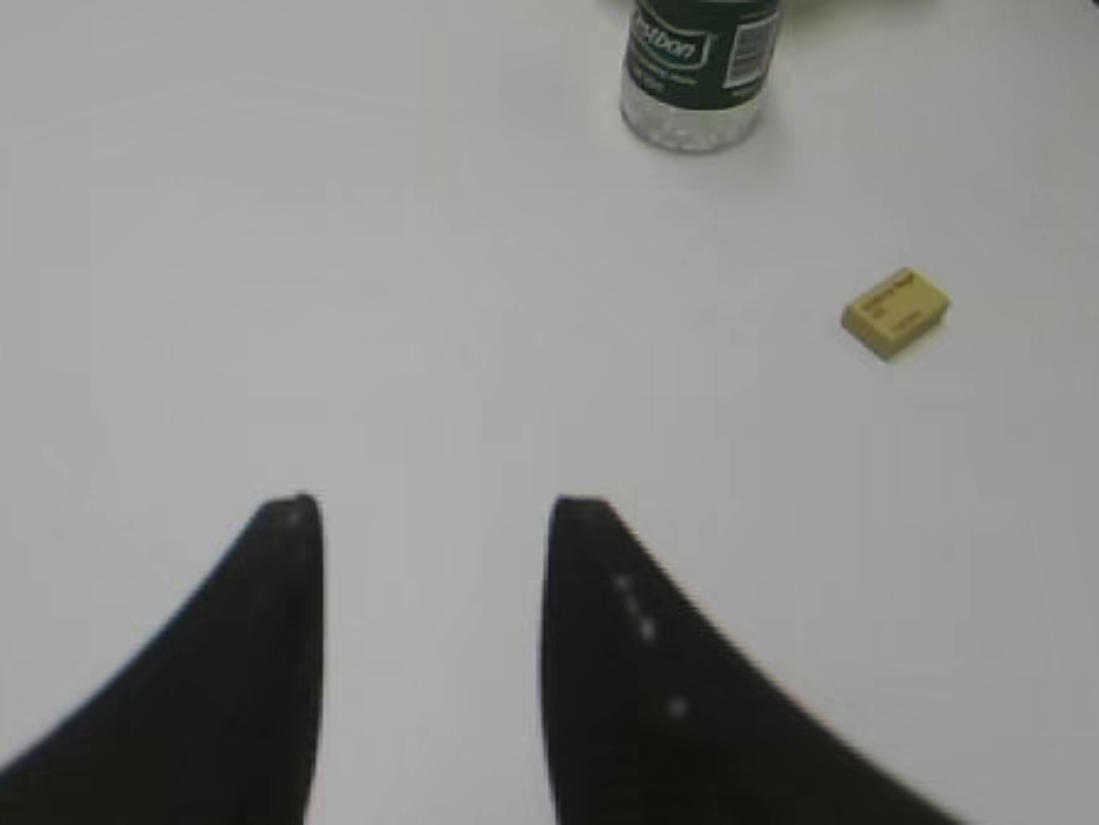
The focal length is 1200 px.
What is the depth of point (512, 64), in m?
0.541
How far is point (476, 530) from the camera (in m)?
0.386
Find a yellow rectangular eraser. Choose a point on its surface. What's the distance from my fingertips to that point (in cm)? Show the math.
Where the fingertips would meet: pixel (426, 581), depth ≈ 12.0 cm
Yellow rectangular eraser: pixel (897, 312), depth ≈ 43.1 cm
Forward = object depth - fingertip depth = 43.1 - 12.0 = 31.1 cm
Right of the fingertips ≈ 17.3 cm
Down from the fingertips ≈ -1.5 cm
Distance = sqrt(forward^2 + right^2 + down^2) = sqrt(31.1^2 + 17.3^2 + (-1.5)^2) = 35.6 cm
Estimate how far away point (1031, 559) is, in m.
0.377
